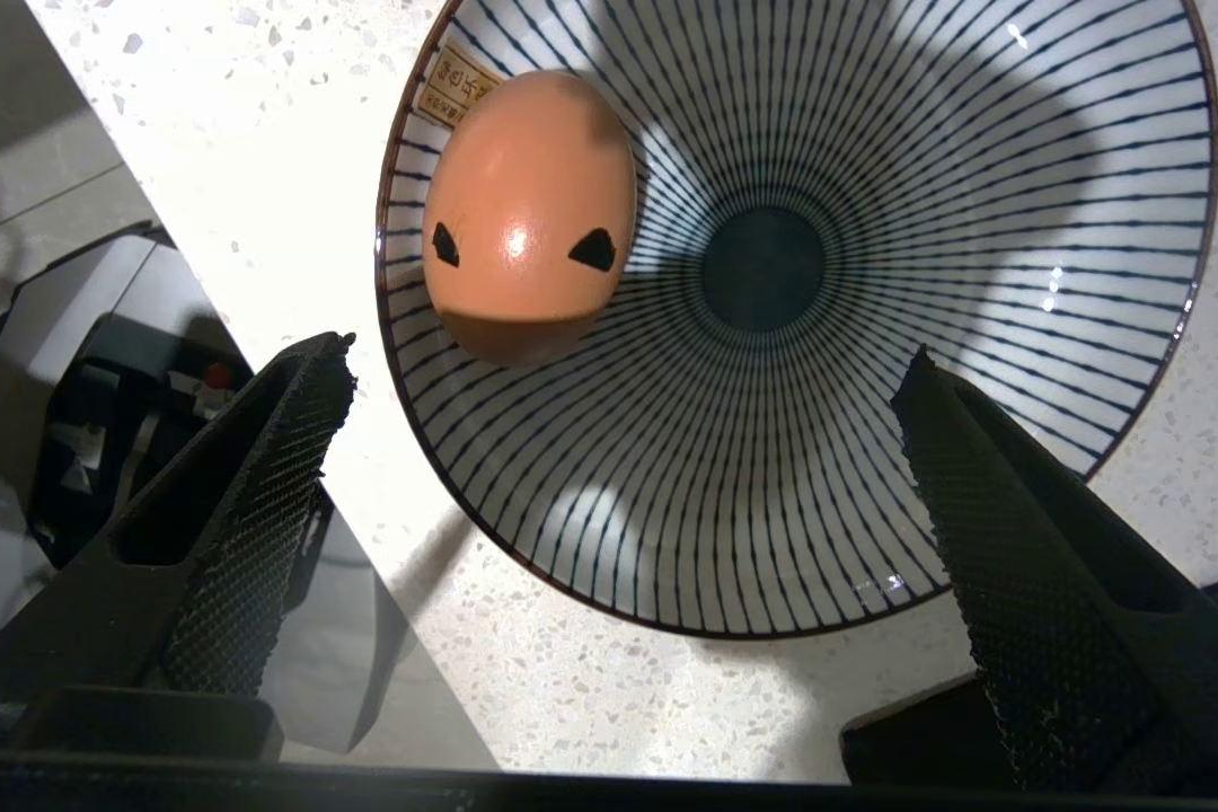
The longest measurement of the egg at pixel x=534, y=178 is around 2.3 in.
